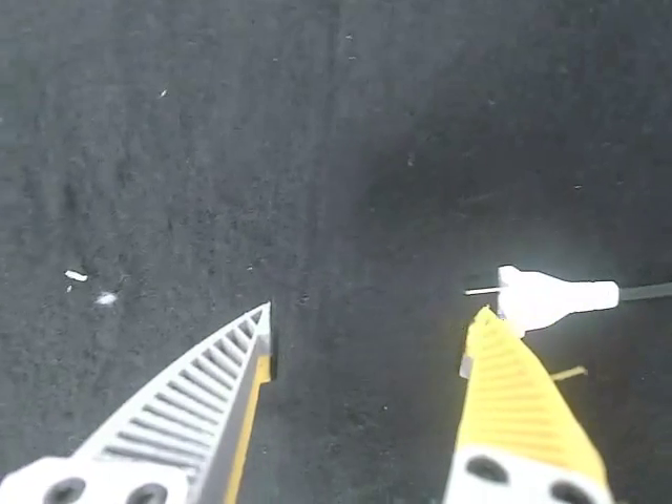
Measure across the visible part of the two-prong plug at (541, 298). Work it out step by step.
Real span: about 2.0 cm
Endpoints: (537, 329), (546, 274)
Span in the image = sqrt((546 - 537)^2 + (329 - 274)^2) = 56 px
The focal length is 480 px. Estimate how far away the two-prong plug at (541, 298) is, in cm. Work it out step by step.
Distance = focal length * real span / span in the image = 480 * 2.0 / 56 = 17.1 cm
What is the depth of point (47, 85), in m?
0.149
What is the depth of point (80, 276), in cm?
16.5
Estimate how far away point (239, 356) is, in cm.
10.7
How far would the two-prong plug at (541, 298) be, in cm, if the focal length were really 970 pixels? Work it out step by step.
Distance = focal length * real span / span in the image = 970 * 2.0 / 56 = 34.6 cm
